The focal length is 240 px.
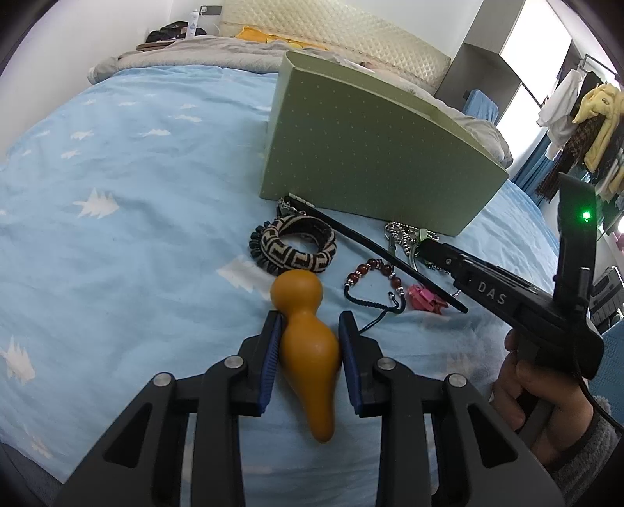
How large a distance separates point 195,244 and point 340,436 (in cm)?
14.0

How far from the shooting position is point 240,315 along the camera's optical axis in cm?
12.3

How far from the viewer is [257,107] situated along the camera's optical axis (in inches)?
12.52

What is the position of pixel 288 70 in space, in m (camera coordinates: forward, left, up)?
(0.124, 0.014, 0.123)

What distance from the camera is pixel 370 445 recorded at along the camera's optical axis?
96 millimetres

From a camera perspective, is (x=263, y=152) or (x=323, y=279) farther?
(x=263, y=152)

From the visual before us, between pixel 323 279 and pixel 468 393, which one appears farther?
pixel 323 279

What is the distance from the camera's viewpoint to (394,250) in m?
0.19

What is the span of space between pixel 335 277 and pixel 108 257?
152mm

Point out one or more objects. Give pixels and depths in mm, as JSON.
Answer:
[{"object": "smooth orange gourd-shaped pendant", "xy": [308, 351], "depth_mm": 94}]

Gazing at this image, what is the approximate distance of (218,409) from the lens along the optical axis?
5.4cm

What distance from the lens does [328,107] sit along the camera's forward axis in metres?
0.13

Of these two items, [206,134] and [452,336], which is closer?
[452,336]

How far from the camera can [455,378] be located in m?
0.06

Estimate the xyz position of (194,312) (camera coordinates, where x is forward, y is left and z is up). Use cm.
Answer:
(11.5, 6.1, -3.0)

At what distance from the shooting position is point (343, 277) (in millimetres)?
160

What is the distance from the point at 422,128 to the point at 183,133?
24.3 cm

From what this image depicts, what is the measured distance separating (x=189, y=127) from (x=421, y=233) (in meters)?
0.28
